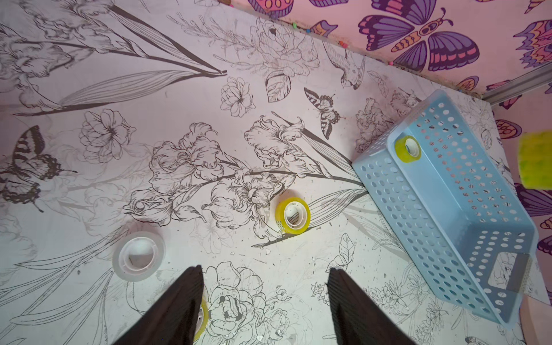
Sideways, where's the small yellow tape roll located at <292, 210> compared to the fingertips? Roughly is fine. Use a full sentence.
The left/right gap between the gripper fingers and the small yellow tape roll located at <292, 210> measures 38 mm right.
distance camera the small yellow tape roll located at <292, 210>
Roughly is fine. Use a full sentence.
From the lens, the small yellow tape roll located at <292, 210> is about 288 mm away.
